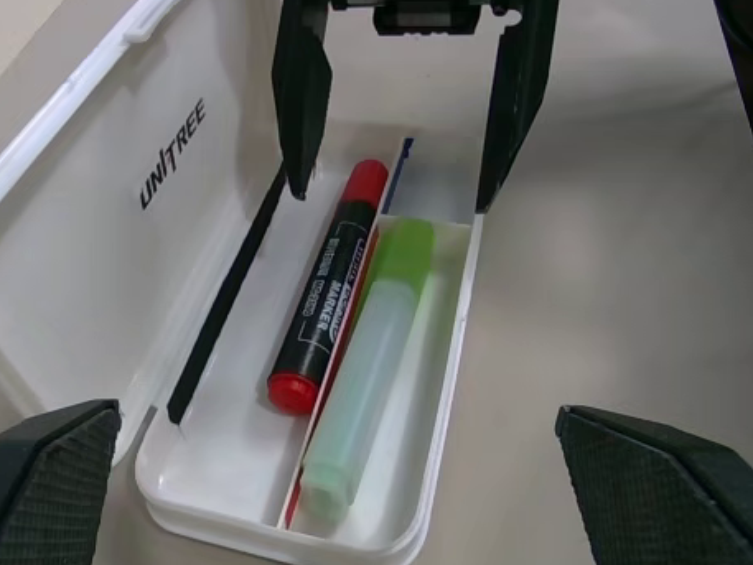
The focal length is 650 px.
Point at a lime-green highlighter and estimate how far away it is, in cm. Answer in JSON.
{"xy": [340, 447], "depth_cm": 18.3}
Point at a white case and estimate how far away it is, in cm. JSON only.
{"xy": [79, 284], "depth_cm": 16.3}
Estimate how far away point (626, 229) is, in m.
0.241
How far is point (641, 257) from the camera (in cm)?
23.2
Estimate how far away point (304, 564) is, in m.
0.174
